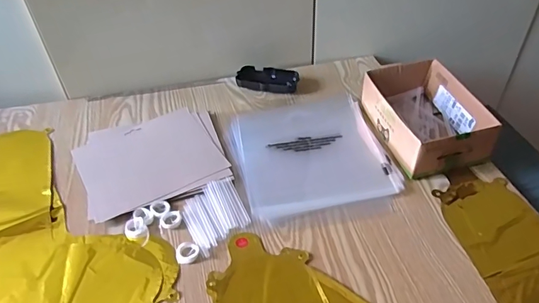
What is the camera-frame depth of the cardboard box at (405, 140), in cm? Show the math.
Edge pixels: (391, 64), (467, 165)
Physical size across the line of sight ≈ 18.8 cm
Size in the image = √((467 - 391)² + (165 - 64)²) = 126 px
Focal length ≈ 430 px
Distance from the camera = focal length × physical size / size in the image = 430 × 18.8 / 126 = 64.2 cm
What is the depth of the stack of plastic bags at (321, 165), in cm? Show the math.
Edge pixels: (249, 207), (403, 175)
Physical size across the line of sight ≈ 23.4 cm
Size in the image = √((403 - 249)² + (207 - 175)²) = 157 px
Distance from the camera = focal length × physical size / size in the image = 430 × 23.4 / 157 = 64.1 cm
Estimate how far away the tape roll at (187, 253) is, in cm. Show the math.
Edge pixels: (175, 253), (199, 253)
Physical size across the line of sight ≈ 2.9 cm
Size in the image = 199 - 175 = 24 px
Distance from the camera = focal length × physical size / size in the image = 430 × 2.9 / 24 = 52.0 cm
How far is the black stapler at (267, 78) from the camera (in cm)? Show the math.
Edge pixels: (236, 75), (297, 83)
Physical size across the line of sight ≈ 11.0 cm
Size in the image = √((297 - 236)² + (83 - 75)²) = 62 px
Distance from the camera = focal length × physical size / size in the image = 430 × 11.0 / 62 = 76.3 cm
